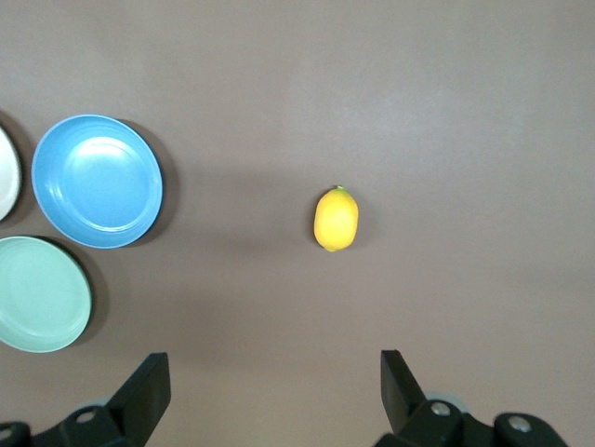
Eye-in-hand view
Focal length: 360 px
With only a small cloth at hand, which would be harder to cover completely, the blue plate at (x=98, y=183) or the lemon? the blue plate
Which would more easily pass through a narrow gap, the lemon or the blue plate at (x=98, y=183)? the lemon
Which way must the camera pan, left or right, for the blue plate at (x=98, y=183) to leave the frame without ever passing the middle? right
